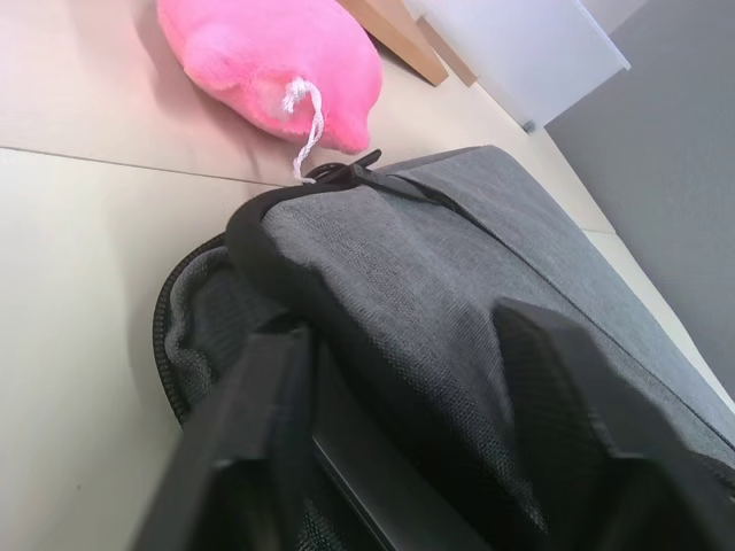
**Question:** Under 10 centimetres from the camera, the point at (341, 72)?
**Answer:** no

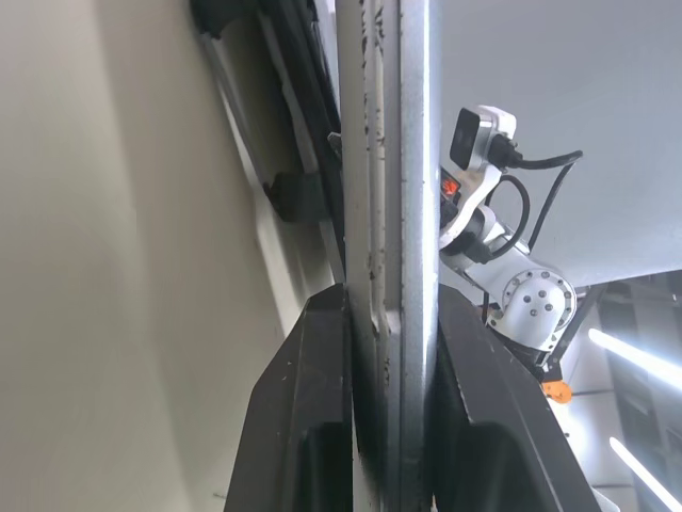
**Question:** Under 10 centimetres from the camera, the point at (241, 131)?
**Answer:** no

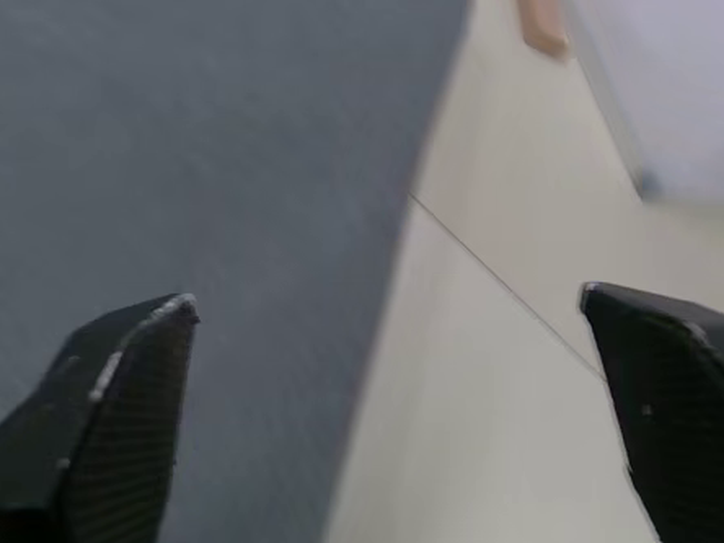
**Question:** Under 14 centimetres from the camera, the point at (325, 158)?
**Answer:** no

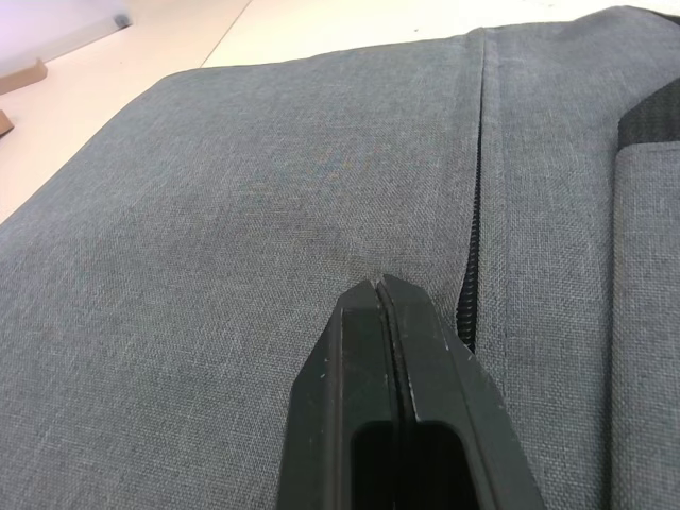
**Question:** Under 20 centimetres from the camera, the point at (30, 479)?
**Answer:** yes

